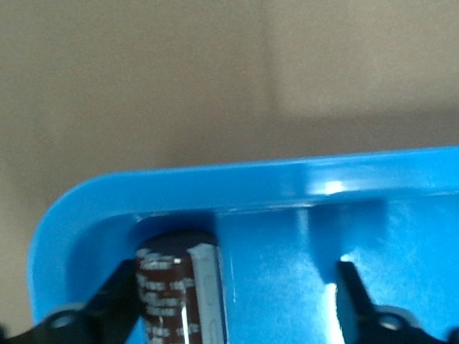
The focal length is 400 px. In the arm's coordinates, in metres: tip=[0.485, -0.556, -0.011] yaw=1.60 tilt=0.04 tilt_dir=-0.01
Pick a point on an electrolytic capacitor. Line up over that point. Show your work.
Electrolytic capacitor: at (179, 308)
Where the gripper would land: (238, 288)
Gap right in the picture ≈ -0.016 m
Gap up in the picture ≈ 0.012 m (as if seen from straight overhead; perspective puts the point's pixel below the landing spot)
Picture right, in the arm's axes = (cos(yaw), sin(yaw)) = (cos(1.60), sin(1.60)) = (-0.029, 1.000)
Picture up, in the arm's axes = (-sin(yaw), cos(yaw)) = (-1.000, -0.029)
Move = gap right × picture right + gap up × picture up = -0.016 × (-0.029, 1.000) + 0.012 × (-1.000, -0.029) = (-0.012, -0.016) m
New position = tip + move = (0.485, -0.556) + (-0.012, -0.016) = (0.473, -0.572) m
Distance to move = √((-0.012)² + (-0.016)²) = 0.02000 m
Lined up to begin with (within 0.02 m)? 0.02000 ≥ 0.02, so no
